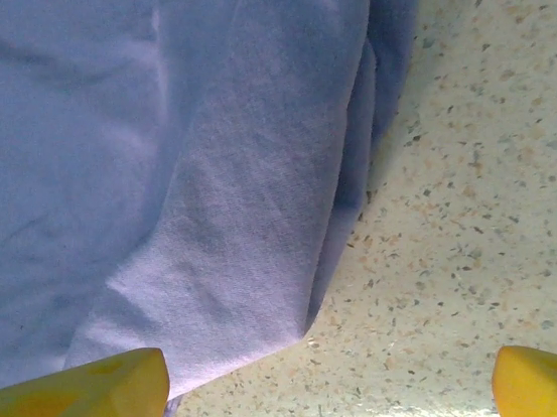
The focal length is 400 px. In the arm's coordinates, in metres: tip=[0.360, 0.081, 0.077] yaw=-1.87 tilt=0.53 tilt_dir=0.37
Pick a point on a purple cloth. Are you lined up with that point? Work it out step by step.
Purple cloth: at (245, 141)
Spot straight below the gripper: (386, 301)
Error right in the picture: about -0.041 m
Error up in the picture: about 0.061 m
Picture right, in the arm's axes = (cos(yaw), sin(yaw)) = (cos(-1.87), sin(-1.87)) = (-0.295, -0.956)
Picture up, in the arm's axes = (-sin(yaw), cos(yaw)) = (0.956, -0.295)
Move = error right * picture right + error up * picture up = -0.041 * (-0.295, -0.956) + 0.061 * (0.956, -0.295) = (0.070, 0.021) m
Goal = tip + move = (0.360, 0.081) + (0.070, 0.021) = (0.430, 0.102) m
Length of the move = sqrt(0.070^2 + 0.021^2) = 0.073 m
Lined up (within 0.02 m)? 0.073 >= 0.02, so no
